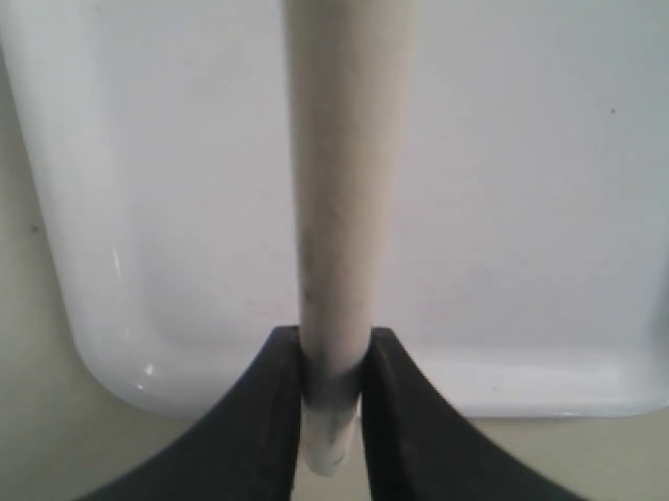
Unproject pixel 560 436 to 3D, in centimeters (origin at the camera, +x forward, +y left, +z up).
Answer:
(18.0, -7.9, -7.3)

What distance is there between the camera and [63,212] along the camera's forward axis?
0.471ft

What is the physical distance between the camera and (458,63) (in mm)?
133

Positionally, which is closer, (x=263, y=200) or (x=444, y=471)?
(x=444, y=471)

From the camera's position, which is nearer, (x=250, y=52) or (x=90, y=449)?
(x=250, y=52)

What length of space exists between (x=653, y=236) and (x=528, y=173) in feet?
0.14

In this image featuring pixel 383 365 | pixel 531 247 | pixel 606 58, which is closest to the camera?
pixel 383 365

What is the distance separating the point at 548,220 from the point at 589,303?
0.104 feet

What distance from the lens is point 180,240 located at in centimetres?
15.3

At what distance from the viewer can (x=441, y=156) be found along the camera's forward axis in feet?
0.47

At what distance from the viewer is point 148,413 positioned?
179 mm

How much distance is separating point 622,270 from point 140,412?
0.534 ft

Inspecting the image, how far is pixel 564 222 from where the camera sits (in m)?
0.15

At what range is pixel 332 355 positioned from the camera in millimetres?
101

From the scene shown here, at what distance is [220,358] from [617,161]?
0.433 feet

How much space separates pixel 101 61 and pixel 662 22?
0.465 feet

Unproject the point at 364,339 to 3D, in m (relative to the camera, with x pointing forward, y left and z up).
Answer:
(0.103, -0.006, -0.023)

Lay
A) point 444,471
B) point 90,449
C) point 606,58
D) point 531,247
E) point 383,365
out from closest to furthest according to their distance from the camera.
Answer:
point 444,471
point 383,365
point 606,58
point 531,247
point 90,449

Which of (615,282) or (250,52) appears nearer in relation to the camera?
(250,52)

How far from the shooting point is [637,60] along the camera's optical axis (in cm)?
13.3

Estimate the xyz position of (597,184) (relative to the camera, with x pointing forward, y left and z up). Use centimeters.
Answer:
(14.5, -7.4, 1.2)

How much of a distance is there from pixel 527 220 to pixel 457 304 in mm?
33

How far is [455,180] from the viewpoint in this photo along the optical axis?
14.5cm
